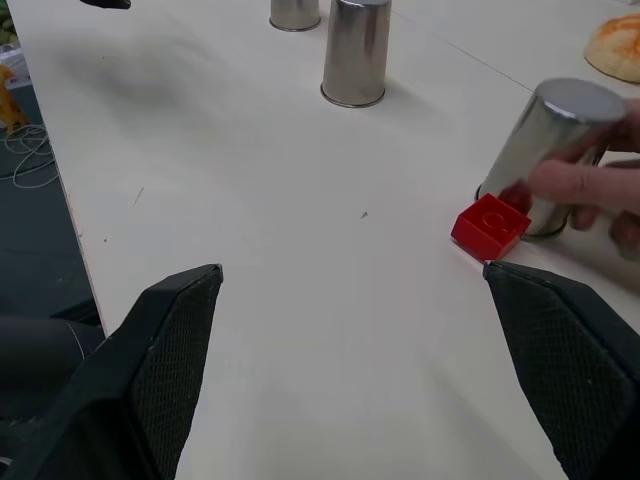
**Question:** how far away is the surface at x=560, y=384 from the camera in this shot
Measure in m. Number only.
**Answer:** 0.072

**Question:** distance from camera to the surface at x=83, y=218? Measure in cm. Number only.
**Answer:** 25.5

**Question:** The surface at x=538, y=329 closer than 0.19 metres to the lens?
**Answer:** yes

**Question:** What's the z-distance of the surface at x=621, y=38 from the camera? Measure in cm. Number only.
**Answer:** 37.0

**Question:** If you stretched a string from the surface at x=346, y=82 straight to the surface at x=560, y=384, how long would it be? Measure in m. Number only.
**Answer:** 0.298

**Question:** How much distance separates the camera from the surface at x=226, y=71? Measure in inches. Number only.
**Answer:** 14.6

